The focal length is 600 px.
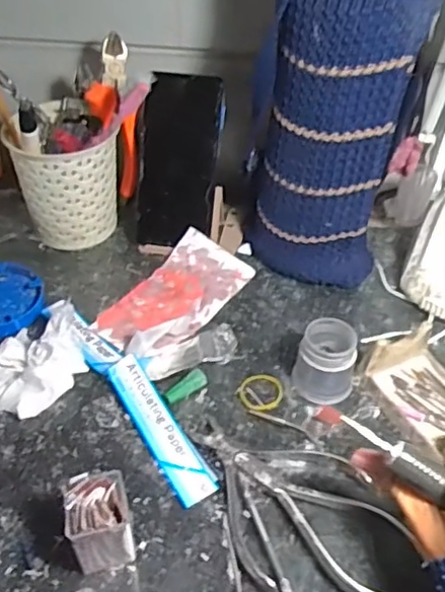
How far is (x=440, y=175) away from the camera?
55.5 cm

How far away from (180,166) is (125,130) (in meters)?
0.065

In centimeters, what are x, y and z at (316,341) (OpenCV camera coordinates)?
(6.8, 3.3, 44.4)

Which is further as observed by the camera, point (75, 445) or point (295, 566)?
point (75, 445)

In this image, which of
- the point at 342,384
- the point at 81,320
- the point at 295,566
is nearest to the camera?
the point at 295,566

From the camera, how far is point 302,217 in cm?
49.5

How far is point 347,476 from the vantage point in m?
0.414

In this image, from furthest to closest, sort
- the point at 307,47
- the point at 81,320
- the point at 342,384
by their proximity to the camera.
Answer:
the point at 81,320
the point at 342,384
the point at 307,47

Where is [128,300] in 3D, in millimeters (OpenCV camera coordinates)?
(-82, 4, 518)

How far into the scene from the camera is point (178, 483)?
0.400 m

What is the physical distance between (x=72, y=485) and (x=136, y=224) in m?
0.288

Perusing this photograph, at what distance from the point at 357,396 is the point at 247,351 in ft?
0.294

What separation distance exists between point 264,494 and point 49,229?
307 mm

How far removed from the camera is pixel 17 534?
0.371 metres

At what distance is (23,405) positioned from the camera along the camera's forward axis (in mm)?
424

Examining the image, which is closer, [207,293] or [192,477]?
[192,477]

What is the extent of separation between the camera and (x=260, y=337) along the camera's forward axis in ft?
1.636

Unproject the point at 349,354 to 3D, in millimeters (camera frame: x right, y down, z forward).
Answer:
(89, 41, 432)

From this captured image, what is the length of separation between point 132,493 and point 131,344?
11.7 cm

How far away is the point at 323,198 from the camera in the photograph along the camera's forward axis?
0.480 metres

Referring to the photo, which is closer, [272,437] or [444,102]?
[272,437]

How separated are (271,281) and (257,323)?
55mm

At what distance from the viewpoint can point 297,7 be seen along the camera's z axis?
397mm
